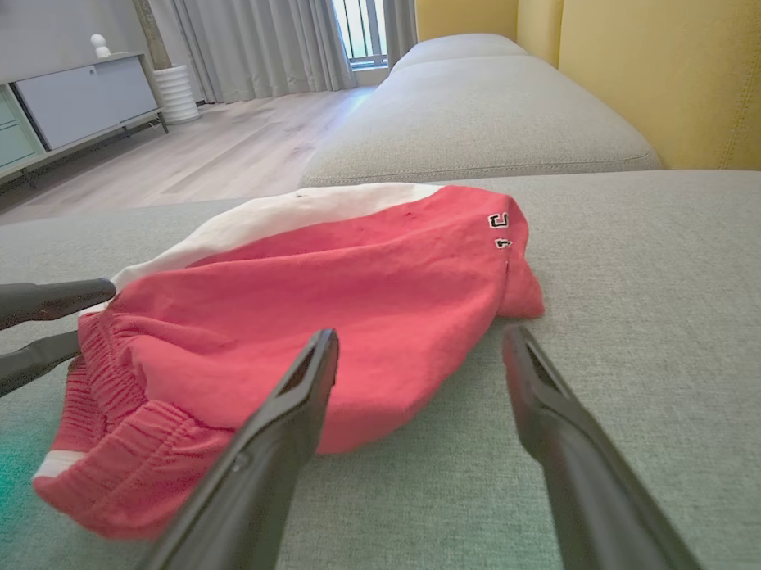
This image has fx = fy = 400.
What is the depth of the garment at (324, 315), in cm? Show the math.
Actual size ≈ 23.7 cm
Edges: (59, 430), (528, 227)
Apparent size = √((528 − 59)² + (430 − 227)²) = 511 px
Distance from the camera = focal length × actual size ÷ apparent size = 400 × 23.7 ÷ 511 = 18.6 cm
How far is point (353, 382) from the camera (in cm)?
15.5
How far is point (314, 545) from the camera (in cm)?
14.7
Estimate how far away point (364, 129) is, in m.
0.696
